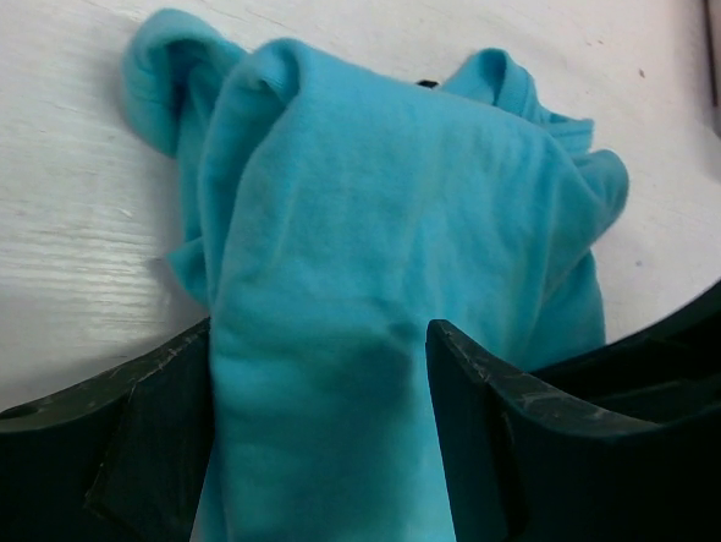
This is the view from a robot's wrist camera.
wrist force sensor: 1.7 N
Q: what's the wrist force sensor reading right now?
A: The wrist force sensor reads 1.7 N.
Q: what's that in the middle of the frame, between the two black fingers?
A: a crumpled piece of blue fabric
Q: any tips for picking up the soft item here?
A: pinch a raised fold and lift slowly
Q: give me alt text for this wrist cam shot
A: Black gripper fingers around a bunched-up turquoise cloth on a pale surface.
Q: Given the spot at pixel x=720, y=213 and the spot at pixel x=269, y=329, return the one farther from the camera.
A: spot at pixel x=720, y=213
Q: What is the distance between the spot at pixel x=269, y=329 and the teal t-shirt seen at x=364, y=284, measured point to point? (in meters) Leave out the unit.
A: 0.031
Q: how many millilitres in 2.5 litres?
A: 2.5 litres is 2500 millilitres.
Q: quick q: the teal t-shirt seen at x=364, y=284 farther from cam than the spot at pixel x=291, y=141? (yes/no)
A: yes
